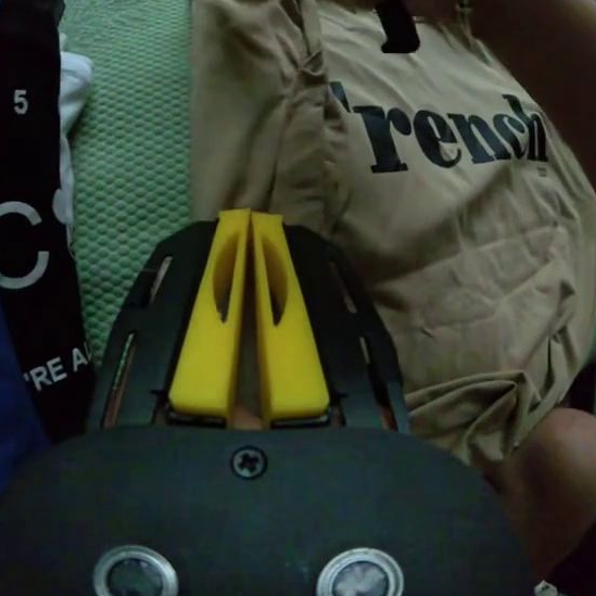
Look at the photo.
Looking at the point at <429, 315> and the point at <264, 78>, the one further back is the point at <429, 315>.
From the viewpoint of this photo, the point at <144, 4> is 225 mm away.
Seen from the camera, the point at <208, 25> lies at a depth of 240 mm.
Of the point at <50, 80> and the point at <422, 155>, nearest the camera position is the point at <50, 80>.
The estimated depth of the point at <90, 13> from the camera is 209 mm.
